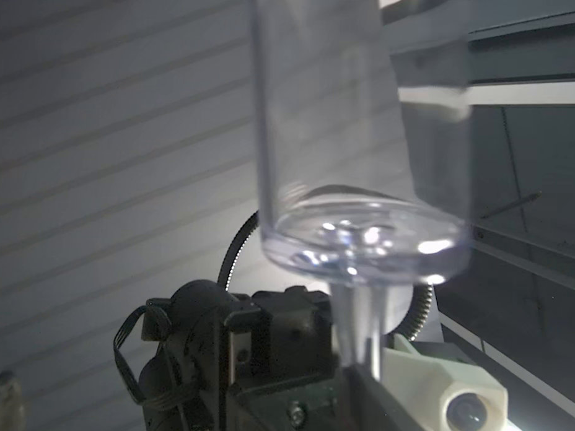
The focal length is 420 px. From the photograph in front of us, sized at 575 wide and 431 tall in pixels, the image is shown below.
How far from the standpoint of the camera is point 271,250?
0.348 ft

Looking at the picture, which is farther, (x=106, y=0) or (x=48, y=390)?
(x=48, y=390)

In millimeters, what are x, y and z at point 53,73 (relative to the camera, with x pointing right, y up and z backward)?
(-341, 193, -534)

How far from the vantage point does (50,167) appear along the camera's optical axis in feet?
1.847

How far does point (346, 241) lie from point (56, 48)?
0.597 m

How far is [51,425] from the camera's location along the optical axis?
2.151ft

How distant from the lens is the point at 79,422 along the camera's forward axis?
67.4 cm

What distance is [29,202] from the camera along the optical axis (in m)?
0.562

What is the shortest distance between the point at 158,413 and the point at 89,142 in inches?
16.83

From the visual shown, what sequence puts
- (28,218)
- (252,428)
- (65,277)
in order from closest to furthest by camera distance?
1. (252,428)
2. (28,218)
3. (65,277)

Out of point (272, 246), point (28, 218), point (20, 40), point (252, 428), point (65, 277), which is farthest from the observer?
point (65, 277)

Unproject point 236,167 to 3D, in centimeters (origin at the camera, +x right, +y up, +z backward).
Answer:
(-8.6, 7.3, -67.8)

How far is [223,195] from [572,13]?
2.225m

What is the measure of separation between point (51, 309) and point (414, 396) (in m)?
0.565

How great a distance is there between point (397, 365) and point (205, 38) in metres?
0.517

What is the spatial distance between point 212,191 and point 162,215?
0.089 metres

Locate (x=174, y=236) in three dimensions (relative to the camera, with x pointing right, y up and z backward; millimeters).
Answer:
(-185, -32, -664)

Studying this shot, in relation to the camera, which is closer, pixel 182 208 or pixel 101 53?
pixel 101 53

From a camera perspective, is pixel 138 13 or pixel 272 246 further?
pixel 138 13

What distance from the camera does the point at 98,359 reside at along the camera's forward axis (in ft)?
2.171

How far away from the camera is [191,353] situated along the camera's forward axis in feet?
0.826

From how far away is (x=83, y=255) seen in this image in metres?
0.613

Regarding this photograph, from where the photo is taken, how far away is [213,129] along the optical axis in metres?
0.649
